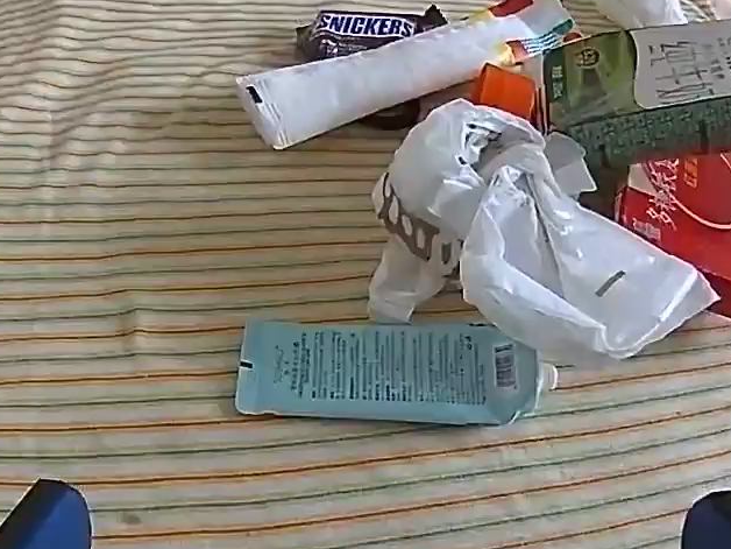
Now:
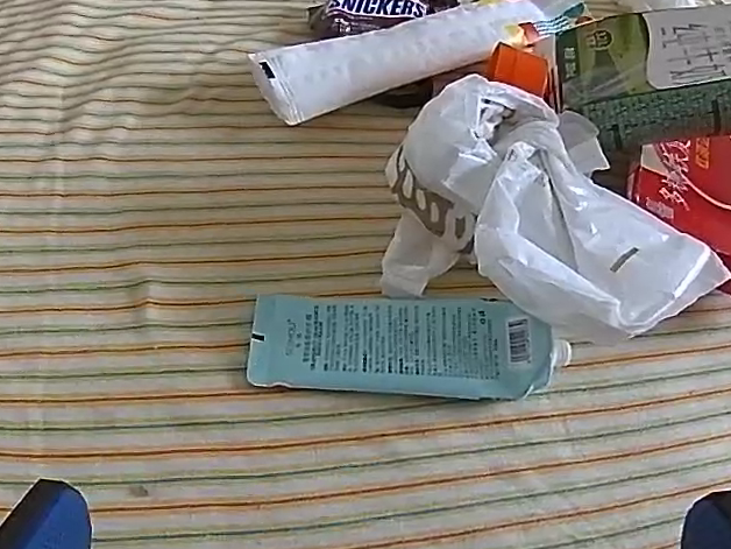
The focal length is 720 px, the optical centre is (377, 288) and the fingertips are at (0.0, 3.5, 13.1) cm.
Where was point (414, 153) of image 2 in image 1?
[400, 179]
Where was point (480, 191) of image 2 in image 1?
[465, 217]
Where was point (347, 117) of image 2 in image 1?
[336, 139]
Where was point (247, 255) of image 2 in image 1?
[236, 282]
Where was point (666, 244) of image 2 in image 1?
[652, 266]
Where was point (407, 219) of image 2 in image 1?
[394, 244]
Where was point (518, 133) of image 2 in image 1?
[504, 156]
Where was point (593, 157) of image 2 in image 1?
[579, 179]
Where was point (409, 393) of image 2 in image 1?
[396, 419]
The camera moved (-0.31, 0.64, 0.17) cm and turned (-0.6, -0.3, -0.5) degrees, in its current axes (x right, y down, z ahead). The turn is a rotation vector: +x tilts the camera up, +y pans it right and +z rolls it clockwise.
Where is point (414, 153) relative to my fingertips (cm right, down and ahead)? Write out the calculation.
In image 1: (400, 179)
Lens distortion: too large to triangulate
Estimated depth ≈ 24.4 cm
Right of the camera = (x − centre x) × depth / focal length = (414 − 377) × 24.4 / 720 = 1.3 cm
Down from the camera = (y − centre y) × depth / focal length = (153 − 288) × 24.4 / 720 = -4.6 cm
Offset = (right, down, depth) − fingertips = (1.3, -4.6, 24.4) − (0.0, 3.5, 13.1) = (1.3, -8.1, 11.3) cm
Between the fingers? no
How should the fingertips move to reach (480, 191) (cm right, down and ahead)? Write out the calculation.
In image 1: (465, 217)
Lens distortion: small
Corrected for the turn = (465, 217) rotated by (0.6, 0.3, 0.5) degrees = (470, 210)
Parallax in y = 210 − 191 = 19 px
Pixels from centre = 210 − 288 = -78 px
Depth = (focal length × move down − pixels from centre × move ahead) / parallax = (720 × 0.64 − (-78) × 0.17) / 19 = (460.8 − (-13.26)) / 19 = 474.06 / 19 = 25.0 cm
Right of the camera = (x − centre x) × depth / focal length = (480 − 377) × 25.0 / 720 = 3.6 cm
Down from the camera = (y − centre y) × depth / focal length = (191 − 288) × 25.0 / 720 = -3.4 cm
Offset = (right, down, depth) − fingertips = (3.6, -3.4, 25.0) − (0.0, 3.5, 13.1) = (3.6, -6.9, 11.9) cm
Between the fingers? no
